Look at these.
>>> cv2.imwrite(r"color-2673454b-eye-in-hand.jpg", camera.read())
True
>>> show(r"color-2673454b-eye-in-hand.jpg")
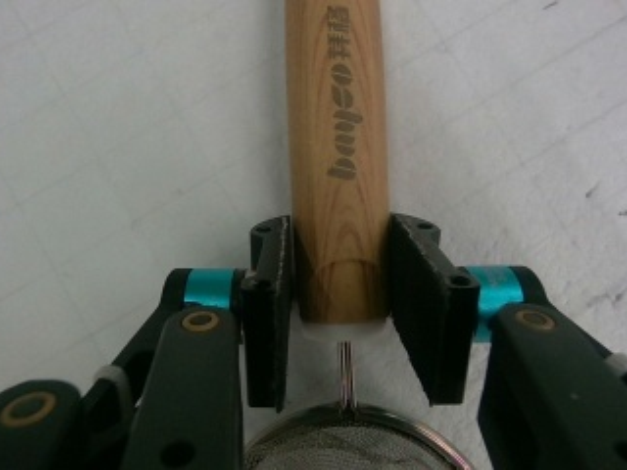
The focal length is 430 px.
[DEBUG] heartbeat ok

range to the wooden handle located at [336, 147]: 0.08 m
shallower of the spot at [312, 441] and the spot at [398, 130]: the spot at [312, 441]
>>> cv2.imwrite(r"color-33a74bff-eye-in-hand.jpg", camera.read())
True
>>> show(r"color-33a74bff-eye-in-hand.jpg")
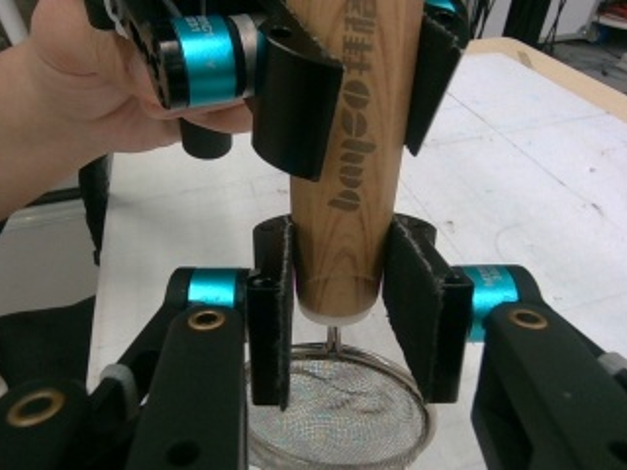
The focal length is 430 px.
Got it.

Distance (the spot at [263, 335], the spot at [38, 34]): 0.17 m
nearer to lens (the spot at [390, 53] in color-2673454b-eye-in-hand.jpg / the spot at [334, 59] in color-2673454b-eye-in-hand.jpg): the spot at [334, 59] in color-2673454b-eye-in-hand.jpg
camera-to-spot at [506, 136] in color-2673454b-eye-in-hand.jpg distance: 0.11 m
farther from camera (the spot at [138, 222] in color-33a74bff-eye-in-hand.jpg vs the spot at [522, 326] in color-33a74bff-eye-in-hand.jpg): the spot at [138, 222] in color-33a74bff-eye-in-hand.jpg
